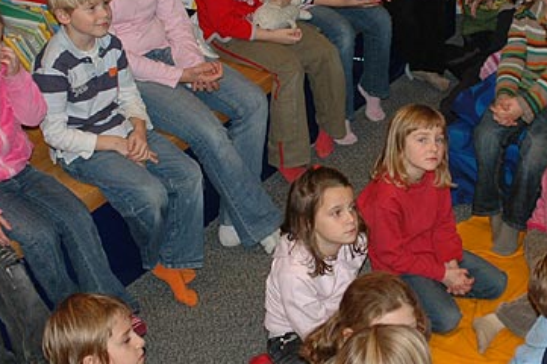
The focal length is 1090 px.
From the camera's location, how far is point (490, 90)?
4148mm

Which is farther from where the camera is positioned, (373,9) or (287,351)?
(373,9)

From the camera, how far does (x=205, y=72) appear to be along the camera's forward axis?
4.02m

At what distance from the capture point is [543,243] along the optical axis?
3.59 metres

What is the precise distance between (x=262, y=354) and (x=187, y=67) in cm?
120

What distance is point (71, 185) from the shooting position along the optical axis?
3634mm

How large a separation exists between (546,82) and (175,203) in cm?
137

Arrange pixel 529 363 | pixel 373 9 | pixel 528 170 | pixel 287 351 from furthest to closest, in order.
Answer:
1. pixel 373 9
2. pixel 528 170
3. pixel 287 351
4. pixel 529 363

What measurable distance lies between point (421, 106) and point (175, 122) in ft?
3.22

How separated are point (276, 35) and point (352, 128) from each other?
67cm

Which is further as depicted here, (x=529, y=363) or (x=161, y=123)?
(x=161, y=123)

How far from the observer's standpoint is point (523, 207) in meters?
3.82

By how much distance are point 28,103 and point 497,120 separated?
5.33 feet

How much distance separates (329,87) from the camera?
4.42 metres

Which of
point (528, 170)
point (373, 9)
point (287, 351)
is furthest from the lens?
point (373, 9)

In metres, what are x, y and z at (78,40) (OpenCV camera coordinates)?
(-0.64, -0.46, 3.59)

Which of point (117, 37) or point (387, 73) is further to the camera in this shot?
point (387, 73)

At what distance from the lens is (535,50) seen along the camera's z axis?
3.86m

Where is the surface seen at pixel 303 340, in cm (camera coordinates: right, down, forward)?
(9, 45, 314)

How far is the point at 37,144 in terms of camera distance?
3.89 metres

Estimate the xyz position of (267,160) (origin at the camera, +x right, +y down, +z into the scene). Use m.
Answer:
(-0.02, -0.09, 4.40)

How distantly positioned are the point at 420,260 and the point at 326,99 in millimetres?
1205

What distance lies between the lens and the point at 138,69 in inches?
157
